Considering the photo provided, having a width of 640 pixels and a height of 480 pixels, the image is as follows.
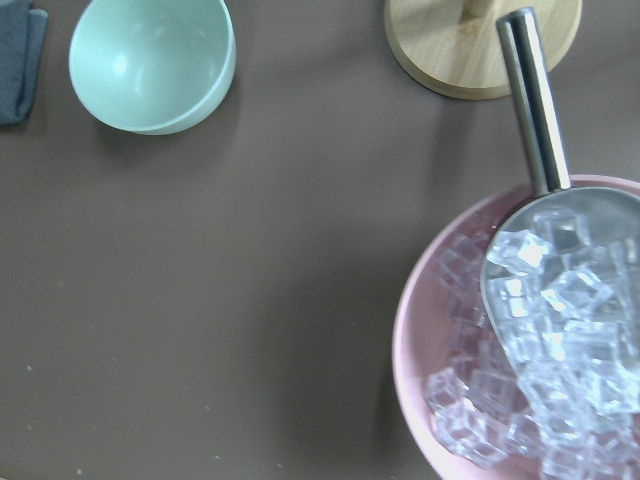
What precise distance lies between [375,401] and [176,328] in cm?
17.3

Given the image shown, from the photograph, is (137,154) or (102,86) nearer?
(102,86)

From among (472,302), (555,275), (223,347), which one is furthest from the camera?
(223,347)

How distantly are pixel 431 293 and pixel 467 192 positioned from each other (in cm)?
9.5

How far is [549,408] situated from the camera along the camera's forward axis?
256 millimetres

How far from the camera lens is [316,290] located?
370mm

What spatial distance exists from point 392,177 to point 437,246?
0.119m

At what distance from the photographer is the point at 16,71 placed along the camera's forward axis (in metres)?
0.427

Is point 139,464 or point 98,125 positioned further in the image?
point 98,125

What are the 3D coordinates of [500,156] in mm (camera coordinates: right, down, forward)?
(138, -63, 357)

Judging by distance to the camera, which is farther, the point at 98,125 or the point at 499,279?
the point at 98,125

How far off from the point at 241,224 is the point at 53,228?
0.578 feet

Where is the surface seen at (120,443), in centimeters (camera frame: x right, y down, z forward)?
(-16.7, 17.1, 38.4)

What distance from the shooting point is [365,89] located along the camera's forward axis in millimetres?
381

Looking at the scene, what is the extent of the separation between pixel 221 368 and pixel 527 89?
11.65 inches

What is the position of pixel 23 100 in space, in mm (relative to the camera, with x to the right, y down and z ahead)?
(-276, -128, 427)

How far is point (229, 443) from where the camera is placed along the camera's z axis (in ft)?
1.211

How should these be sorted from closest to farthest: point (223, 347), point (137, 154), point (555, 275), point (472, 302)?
point (555, 275) < point (472, 302) < point (223, 347) < point (137, 154)

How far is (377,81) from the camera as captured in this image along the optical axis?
380 mm

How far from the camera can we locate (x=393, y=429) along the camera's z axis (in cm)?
34.9

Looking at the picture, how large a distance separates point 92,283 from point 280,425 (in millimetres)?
203

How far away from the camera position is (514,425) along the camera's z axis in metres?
0.285

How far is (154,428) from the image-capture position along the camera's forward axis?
38.1 cm
